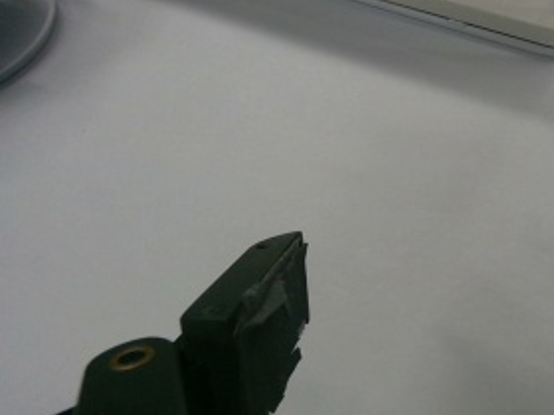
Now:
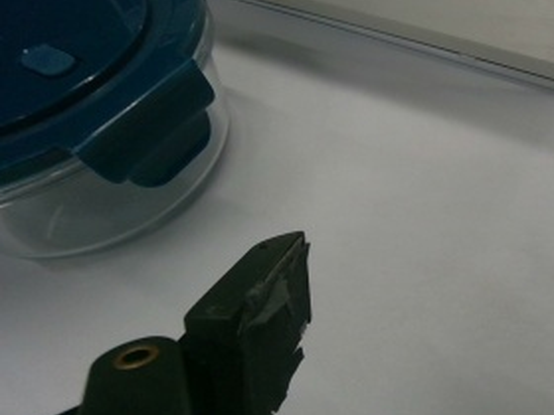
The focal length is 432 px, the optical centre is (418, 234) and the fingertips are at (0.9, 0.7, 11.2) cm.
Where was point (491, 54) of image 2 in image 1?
[481, 18]
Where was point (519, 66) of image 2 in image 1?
[510, 31]
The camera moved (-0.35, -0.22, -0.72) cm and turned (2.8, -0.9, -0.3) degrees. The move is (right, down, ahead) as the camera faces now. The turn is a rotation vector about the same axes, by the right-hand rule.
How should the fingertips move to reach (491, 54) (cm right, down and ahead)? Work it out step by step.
Match in image 1: (481, 18)
Lens distortion: small
With the camera's turn undone = (481, 18) rotated by (-2.8, 0.9, 0.3) degrees = (487, 44)
Parallax in y = 44 - 54 = -10 px
Pixels from centre = 44 - 234 = -190 px
Depth = (focal length · move down - pixels from centre · move ahead) / parallax = (432 · (-0.22) - (-190) · (-0.72)) / (-10) = (-95.04 - 136.8) / (-10) = -231.84 / (-10) = 23.2 cm
Right of the camera = (x - centre x) · depth / focal length = (491 - 418) · 23.2 / 432 = 3.9 cm
Down from the camera = (y - centre y) · depth / focal length = (54 - 234) · 23.2 / 432 = -9.7 cm
Offset = (right, down, depth) - fingertips = (3.9, -9.7, 23.2) - (0.9, 0.7, 11.2) = (3.0, -10.4, 12.0) cm
Between the fingers? no
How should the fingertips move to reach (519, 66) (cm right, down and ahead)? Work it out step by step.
Match in image 1: (510, 31)
Lens distortion: small
With the camera's turn undone = (510, 31) rotated by (-2.8, 0.9, 0.3) degrees = (516, 56)
Parallax in y = 56 - 66 = -10 px
Pixels from centre = 56 - 234 = -178 px
Depth = (focal length · move down - pixels from centre · move ahead) / parallax = (432 · (-0.22) - (-178) · (-0.72)) / (-10) = (-95.04 - 128.16) / (-10) = -223.2 / (-10) = 22.3 cm
Right of the camera = (x - centre x) · depth / focal length = (519 - 418) · 22.3 / 432 = 5.2 cm
Down from the camera = (y - centre y) · depth / focal length = (66 - 234) · 22.3 / 432 = -8.7 cm
Offset = (right, down, depth) - fingertips = (5.2, -8.7, 22.3) - (0.9, 0.7, 11.2) = (4.3, -9.4, 11.1) cm
Between the fingers? no
